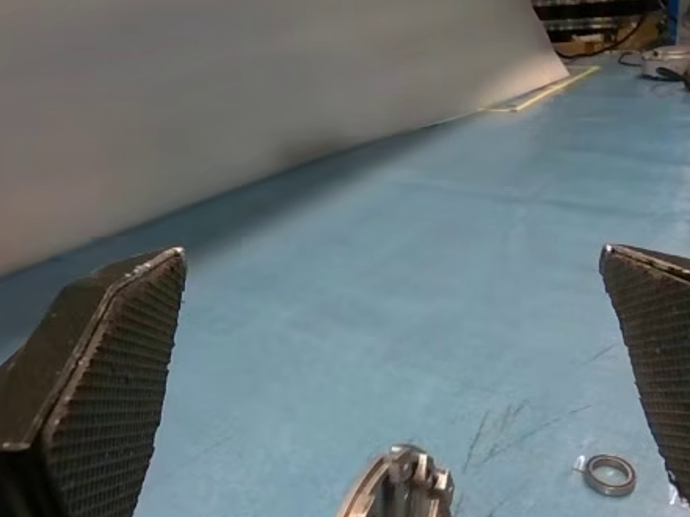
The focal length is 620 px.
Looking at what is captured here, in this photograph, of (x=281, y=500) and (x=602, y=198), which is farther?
(x=602, y=198)

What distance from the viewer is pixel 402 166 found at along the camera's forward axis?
0.721 metres

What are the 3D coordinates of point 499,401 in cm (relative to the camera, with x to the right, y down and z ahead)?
(8.0, 7.4, 32.4)

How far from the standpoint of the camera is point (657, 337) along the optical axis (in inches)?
3.57

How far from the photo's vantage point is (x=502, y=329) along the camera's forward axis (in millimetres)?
386

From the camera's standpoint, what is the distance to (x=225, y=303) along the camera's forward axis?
1.508ft

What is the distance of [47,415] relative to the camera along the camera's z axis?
0.207 ft

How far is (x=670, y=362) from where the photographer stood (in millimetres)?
87

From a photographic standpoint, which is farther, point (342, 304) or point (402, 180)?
point (402, 180)

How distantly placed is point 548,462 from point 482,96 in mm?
757

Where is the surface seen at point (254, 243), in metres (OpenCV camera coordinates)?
(-0.081, -0.014, 0.555)

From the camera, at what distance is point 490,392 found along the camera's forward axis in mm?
333

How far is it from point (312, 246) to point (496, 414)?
0.855 feet

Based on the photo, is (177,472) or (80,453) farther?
(177,472)

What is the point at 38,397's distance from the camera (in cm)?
6.4

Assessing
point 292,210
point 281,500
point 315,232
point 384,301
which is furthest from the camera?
point 292,210

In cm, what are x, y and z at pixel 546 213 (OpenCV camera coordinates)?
(17.6, -3.9, 53.8)

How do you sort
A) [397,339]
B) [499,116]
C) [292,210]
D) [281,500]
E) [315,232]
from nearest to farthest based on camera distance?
[281,500] < [397,339] < [315,232] < [292,210] < [499,116]

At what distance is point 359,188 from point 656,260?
58.1 cm

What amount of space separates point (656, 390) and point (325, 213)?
20.59 inches

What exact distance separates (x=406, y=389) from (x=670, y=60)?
87.1 cm

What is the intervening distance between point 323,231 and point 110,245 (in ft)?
0.682

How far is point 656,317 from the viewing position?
0.298ft
